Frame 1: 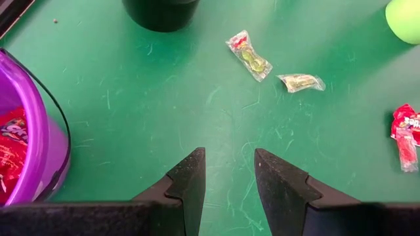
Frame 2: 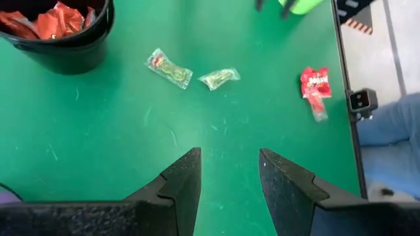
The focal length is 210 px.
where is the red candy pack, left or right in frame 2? right
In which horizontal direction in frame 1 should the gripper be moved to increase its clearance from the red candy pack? right
